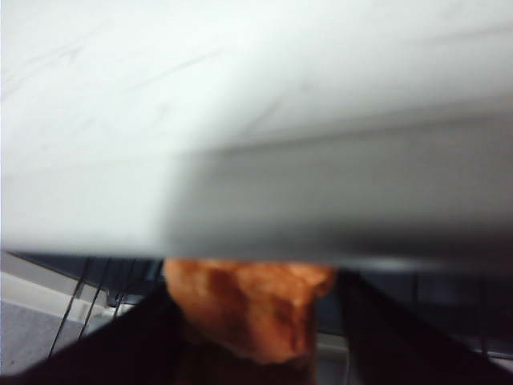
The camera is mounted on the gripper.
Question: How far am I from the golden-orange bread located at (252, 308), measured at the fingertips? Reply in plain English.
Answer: The distance from the fingertips to the golden-orange bread located at (252, 308) is 38 millimeters.

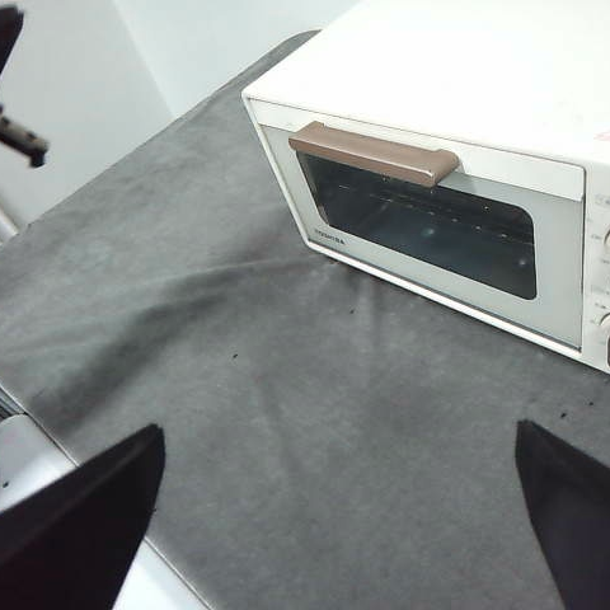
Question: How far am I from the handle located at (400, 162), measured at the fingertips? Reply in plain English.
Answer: The distance from the fingertips to the handle located at (400, 162) is 272 millimeters.

